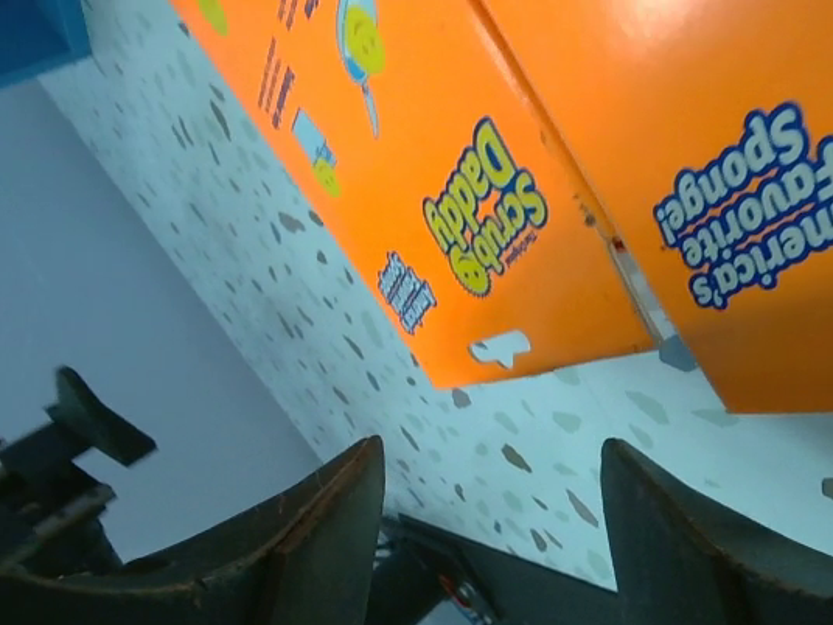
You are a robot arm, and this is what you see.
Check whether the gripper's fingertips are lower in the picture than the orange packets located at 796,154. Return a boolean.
True
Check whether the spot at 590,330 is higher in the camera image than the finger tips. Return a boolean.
True
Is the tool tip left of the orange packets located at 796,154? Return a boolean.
True
